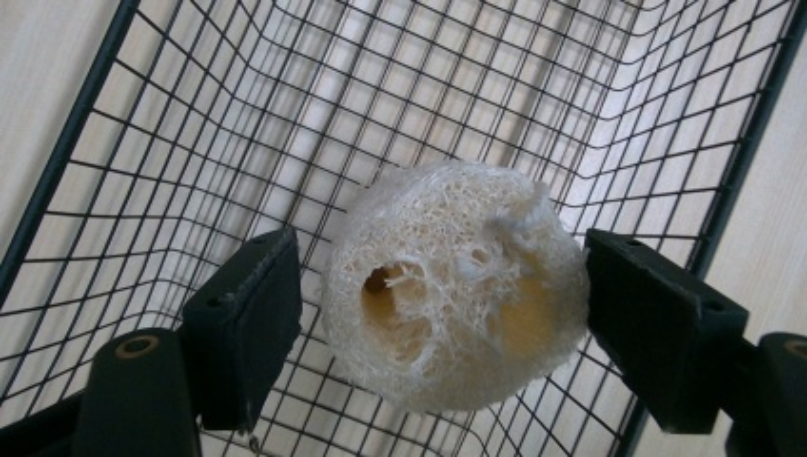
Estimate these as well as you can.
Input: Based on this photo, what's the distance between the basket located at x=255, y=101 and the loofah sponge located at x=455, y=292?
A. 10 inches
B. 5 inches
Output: B
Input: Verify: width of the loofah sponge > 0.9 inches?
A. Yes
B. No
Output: A
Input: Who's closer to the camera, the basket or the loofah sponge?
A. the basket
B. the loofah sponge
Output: B
